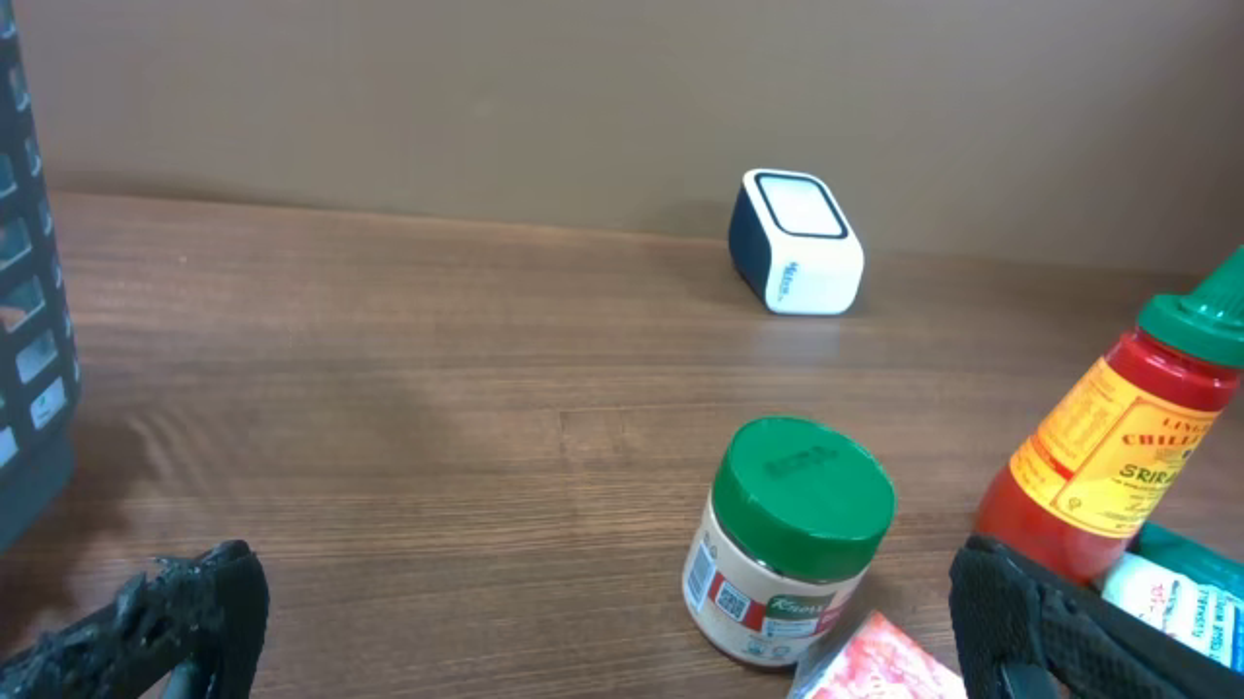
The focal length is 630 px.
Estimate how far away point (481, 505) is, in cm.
31.0
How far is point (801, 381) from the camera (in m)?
0.455
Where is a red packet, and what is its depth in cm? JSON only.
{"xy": [883, 668], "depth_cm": 23.9}
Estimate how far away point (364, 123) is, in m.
0.534
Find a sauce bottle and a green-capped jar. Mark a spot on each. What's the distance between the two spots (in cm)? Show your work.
Sauce bottle: pixel (1073, 496), depth ≈ 29.5 cm
Green-capped jar: pixel (801, 498), depth ≈ 23.1 cm
Gap across the image ≈ 14.8 cm
Depth gap = 29.5 - 23.1 = 6.4 cm
Distance = sqrt(gap across the image^2 + depth gap^2) = sqrt(14.8^2 + 6.4^2) = 16.1 cm
